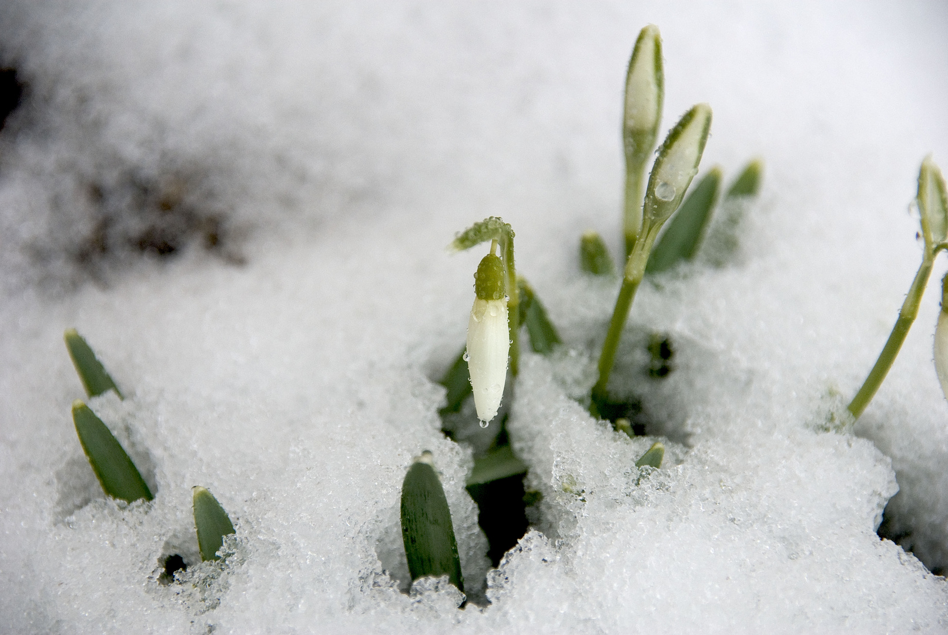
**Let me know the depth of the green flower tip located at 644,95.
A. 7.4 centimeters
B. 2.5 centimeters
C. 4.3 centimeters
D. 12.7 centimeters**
D

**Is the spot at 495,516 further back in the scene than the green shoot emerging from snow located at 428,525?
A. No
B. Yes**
B

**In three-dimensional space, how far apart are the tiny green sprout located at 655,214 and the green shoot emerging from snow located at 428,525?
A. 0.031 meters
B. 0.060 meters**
B

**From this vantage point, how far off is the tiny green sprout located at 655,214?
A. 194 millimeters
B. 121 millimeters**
B

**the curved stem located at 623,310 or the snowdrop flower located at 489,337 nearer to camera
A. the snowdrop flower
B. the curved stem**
A

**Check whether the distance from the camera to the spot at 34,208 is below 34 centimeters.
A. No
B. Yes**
B

